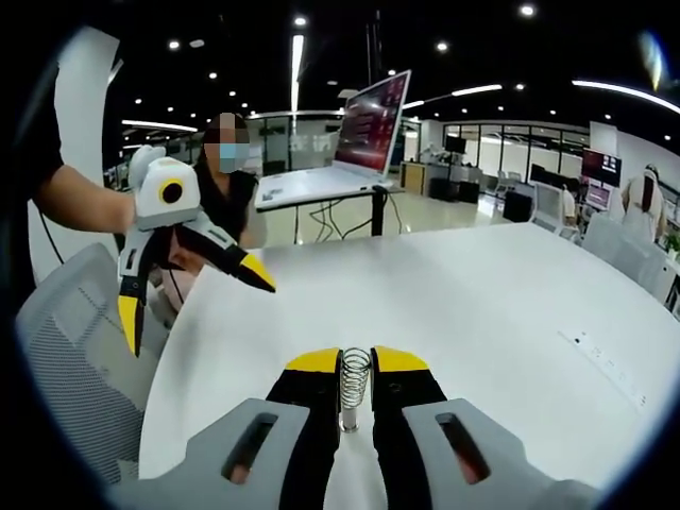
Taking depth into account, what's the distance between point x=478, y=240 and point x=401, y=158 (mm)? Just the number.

5487

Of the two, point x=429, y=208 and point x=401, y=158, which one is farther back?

point x=401, y=158

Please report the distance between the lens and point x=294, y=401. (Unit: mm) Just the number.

63

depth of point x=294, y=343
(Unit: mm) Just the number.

257

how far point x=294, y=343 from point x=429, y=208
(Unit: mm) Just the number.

4231

